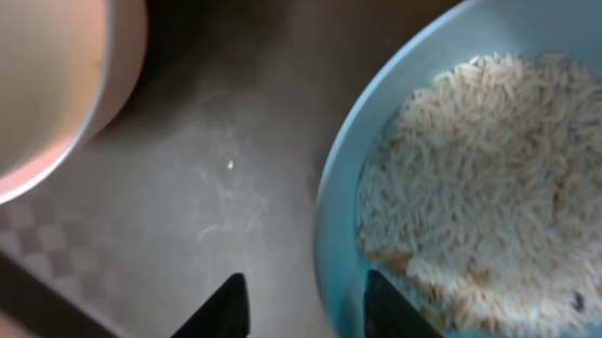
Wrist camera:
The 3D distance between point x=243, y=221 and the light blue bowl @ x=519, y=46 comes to 4 inches.
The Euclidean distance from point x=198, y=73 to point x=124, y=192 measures 2 inches.
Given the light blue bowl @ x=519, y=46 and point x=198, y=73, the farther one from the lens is point x=198, y=73.
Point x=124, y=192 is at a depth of 6 inches.
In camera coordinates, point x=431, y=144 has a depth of 4 inches.
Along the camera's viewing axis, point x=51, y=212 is 6 inches out.
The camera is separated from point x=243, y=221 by 5 inches.
